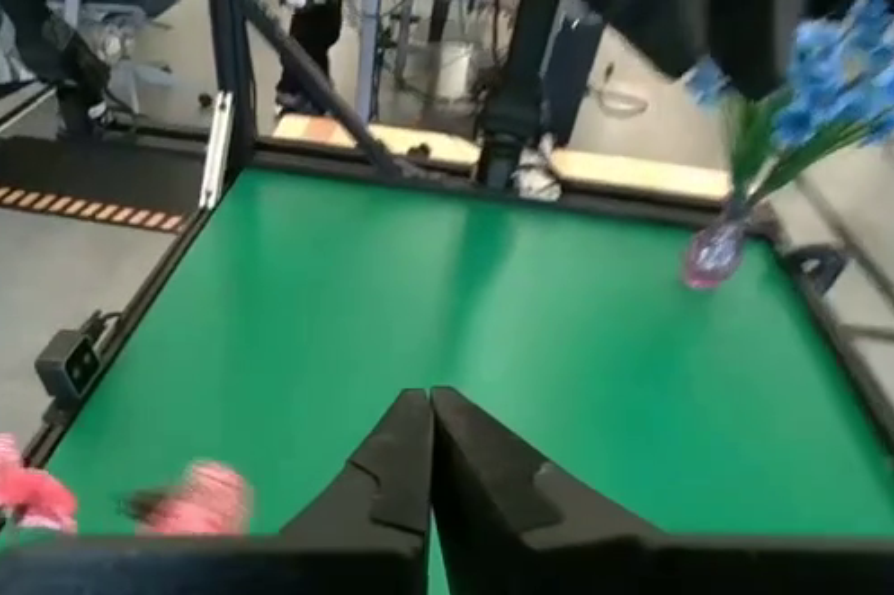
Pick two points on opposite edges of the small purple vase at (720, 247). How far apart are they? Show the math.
Real size ≈ 5.4 cm
Opposite edges: (703, 230), (738, 264)
Size in the image = √((738 - 703)² + (264 - 230)²) = 49 px
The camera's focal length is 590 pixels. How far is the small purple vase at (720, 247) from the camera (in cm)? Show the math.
Distance = focal length · real size / size in the image = 590 · 5.4 / 49 = 65.0 cm
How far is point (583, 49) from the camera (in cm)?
239.7
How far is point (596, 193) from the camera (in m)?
0.817
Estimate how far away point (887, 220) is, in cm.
242.8
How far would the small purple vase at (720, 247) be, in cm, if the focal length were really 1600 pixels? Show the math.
Distance = focal length · real size / size in the image = 1600 · 5.4 / 49 = 176.3 cm
